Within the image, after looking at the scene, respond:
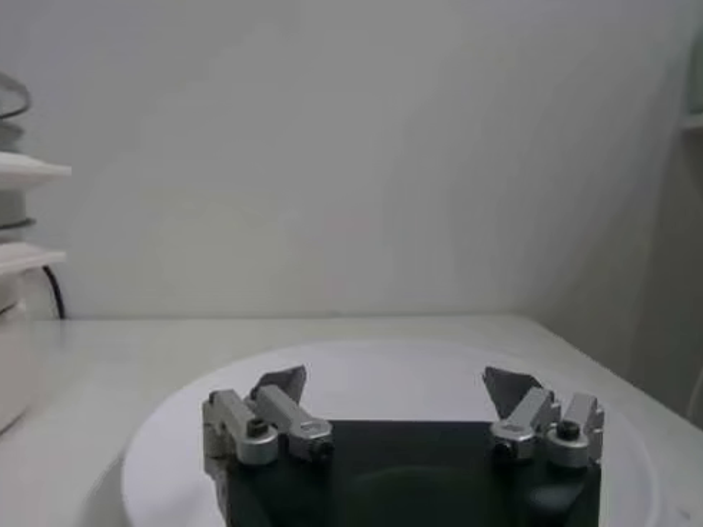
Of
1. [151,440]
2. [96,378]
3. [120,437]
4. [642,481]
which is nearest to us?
[642,481]

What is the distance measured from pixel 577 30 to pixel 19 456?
0.745 meters

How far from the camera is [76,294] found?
63.1 cm

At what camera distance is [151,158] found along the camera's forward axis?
60.9 cm

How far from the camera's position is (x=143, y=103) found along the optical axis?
1.966 feet

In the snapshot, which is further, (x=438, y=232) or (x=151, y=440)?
(x=438, y=232)

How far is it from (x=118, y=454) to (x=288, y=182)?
38.8cm

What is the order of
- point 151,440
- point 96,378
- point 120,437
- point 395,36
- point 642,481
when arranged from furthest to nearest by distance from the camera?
point 395,36 > point 96,378 > point 120,437 > point 151,440 > point 642,481

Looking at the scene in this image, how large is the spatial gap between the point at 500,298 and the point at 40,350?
22.64 inches

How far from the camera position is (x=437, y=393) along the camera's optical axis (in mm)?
409

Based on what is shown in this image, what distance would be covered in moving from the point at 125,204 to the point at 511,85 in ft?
1.745

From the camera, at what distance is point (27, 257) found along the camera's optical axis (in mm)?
321

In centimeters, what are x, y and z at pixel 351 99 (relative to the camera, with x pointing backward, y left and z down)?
(-61.0, -0.1, -21.3)

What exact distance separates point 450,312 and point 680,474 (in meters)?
0.386

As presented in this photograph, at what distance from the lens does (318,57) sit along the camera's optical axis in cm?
59.9

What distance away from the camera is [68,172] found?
1.132 feet

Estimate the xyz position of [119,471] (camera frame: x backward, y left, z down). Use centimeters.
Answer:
(-30.7, 14.9, 13.4)

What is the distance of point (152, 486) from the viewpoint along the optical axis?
0.844 feet

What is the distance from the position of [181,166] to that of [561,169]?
51.5 cm

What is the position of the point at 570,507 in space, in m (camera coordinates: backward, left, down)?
(-0.122, -0.059, 0.065)

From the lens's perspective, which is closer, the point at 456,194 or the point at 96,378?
the point at 96,378

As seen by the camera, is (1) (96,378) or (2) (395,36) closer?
(1) (96,378)

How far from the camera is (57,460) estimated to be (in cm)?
31.7
